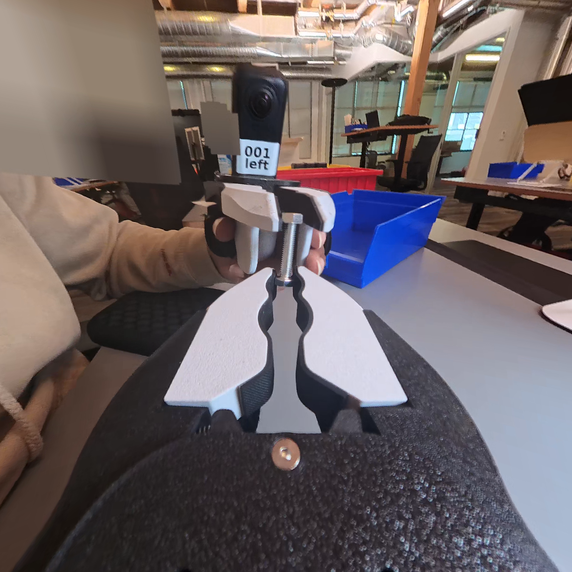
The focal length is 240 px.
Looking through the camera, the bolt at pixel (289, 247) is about 11.4 centimeters away.
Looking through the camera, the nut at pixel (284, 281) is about 11.9 centimeters away.
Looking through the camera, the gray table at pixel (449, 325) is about 29.1 centimeters away.
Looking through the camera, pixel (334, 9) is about 424.2 centimeters away.
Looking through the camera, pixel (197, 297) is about 32.9 centimeters away.
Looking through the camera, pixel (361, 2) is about 391.6 centimeters away.
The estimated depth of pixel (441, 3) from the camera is 343.7 centimeters.
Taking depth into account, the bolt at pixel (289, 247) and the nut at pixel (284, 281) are 1.7 centimeters apart.
